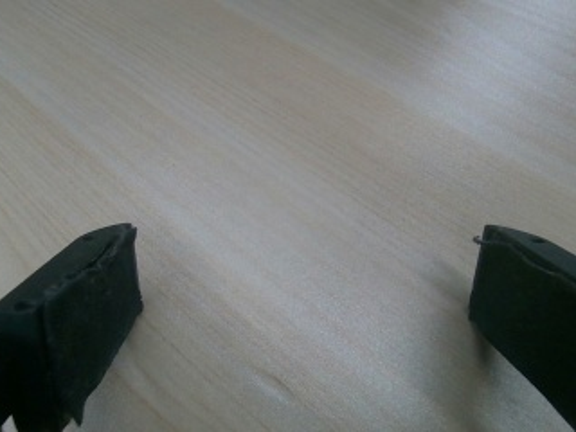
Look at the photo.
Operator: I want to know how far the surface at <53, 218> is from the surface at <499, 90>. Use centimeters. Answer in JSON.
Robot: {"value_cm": 15.3}
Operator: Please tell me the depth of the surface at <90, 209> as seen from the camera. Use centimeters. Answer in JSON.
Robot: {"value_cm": 11.2}
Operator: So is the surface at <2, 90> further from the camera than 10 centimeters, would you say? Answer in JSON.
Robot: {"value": true}
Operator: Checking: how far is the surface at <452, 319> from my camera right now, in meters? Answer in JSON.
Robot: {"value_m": 0.102}
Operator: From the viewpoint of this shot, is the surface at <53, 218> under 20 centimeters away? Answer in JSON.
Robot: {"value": true}
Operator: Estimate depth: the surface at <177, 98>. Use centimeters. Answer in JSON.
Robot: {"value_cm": 13.3}
